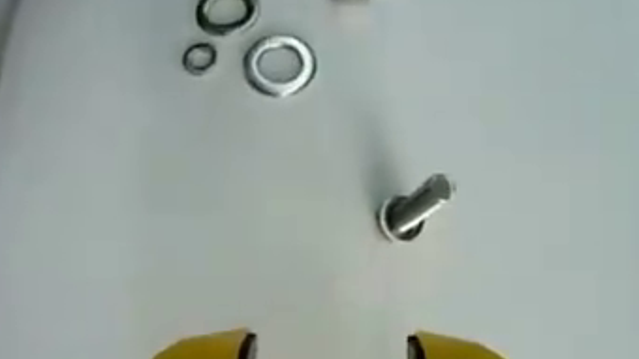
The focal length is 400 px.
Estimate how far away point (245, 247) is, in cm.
16.4
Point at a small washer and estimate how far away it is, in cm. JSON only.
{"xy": [275, 42], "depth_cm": 19.7}
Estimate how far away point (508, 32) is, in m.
0.210
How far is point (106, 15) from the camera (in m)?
0.202
